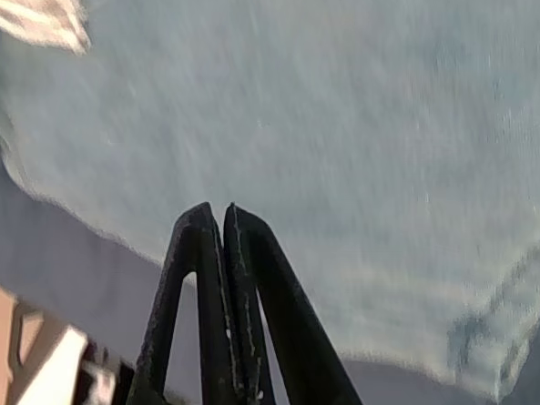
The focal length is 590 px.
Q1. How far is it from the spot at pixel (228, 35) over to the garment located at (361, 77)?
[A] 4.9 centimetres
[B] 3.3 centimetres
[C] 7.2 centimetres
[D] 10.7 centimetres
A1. [A]

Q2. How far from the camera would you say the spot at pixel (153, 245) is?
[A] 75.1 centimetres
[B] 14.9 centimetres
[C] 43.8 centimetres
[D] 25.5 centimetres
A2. [D]

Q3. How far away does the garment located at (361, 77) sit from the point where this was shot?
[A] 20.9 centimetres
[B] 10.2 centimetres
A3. [A]

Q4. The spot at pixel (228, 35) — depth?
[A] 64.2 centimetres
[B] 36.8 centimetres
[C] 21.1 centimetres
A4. [C]

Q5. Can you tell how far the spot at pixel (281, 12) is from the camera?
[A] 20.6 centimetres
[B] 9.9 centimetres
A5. [A]

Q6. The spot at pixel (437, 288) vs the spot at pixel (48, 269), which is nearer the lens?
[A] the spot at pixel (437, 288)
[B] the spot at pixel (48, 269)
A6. [A]

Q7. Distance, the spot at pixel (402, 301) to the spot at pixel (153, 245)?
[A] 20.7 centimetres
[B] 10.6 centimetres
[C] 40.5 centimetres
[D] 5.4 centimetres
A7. [B]

